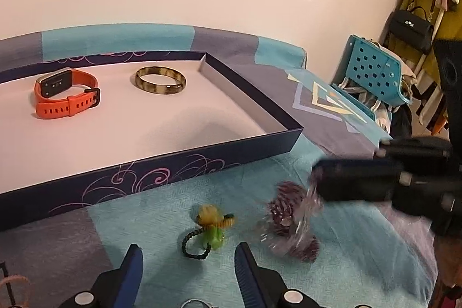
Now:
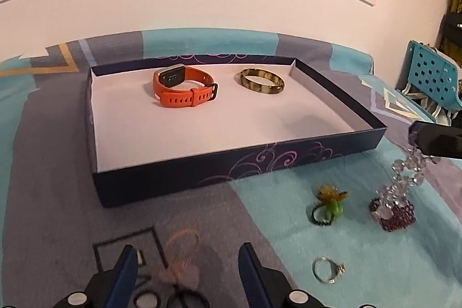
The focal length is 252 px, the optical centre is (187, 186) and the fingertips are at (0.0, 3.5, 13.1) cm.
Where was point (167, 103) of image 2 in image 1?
[43, 115]
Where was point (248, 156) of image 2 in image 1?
[102, 179]
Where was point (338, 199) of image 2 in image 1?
[220, 225]
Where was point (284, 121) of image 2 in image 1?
[174, 128]
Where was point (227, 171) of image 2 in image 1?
[80, 197]
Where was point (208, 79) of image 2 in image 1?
[94, 82]
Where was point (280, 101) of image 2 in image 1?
[176, 103]
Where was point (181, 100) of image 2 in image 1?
[56, 110]
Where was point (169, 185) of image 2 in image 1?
[24, 215]
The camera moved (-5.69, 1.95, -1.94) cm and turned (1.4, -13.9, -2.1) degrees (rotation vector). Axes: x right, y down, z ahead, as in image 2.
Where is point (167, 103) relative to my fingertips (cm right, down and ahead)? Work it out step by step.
In image 1: (43, 115)
Lens distortion: too large to triangulate
Depth by eye ≈ 23.7 cm
Right of the camera ≈ -2.0 cm
Down from the camera ≈ -8.1 cm
Offset = (right, down, depth) − fingertips = (-2.0, -8.1, 23.7) − (0.0, 3.5, 13.1) = (-2.0, -11.6, 10.6) cm
Is that point where the fingertips would close? no
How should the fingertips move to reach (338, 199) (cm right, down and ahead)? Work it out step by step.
In image 1: (220, 225)
Lens distortion: too large to triangulate
Depth by eye ≈ 16.6 cm
Right of the camera ≈ 11.5 cm
Down from the camera ≈ 1.0 cm
Offset = (right, down, depth) − fingertips = (11.5, 1.0, 16.6) − (0.0, 3.5, 13.1) = (11.5, -2.5, 3.5) cm
Is that point where the fingertips would close? no
